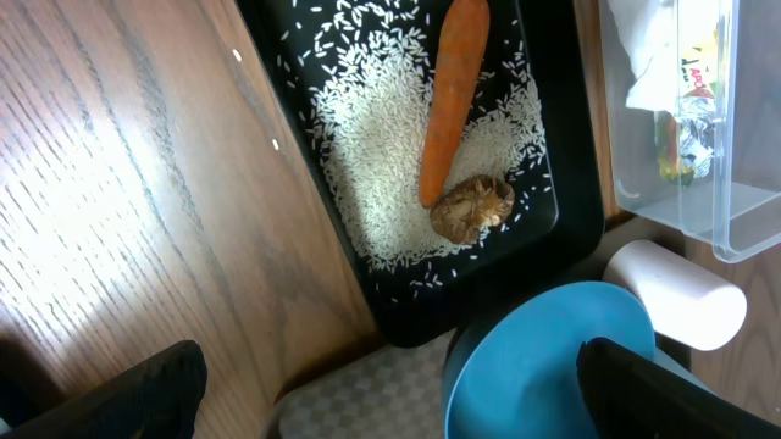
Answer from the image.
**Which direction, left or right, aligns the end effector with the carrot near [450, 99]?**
right

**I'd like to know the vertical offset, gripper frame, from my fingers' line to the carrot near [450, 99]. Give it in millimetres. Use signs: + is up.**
+32

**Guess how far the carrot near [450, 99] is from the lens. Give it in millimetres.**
247

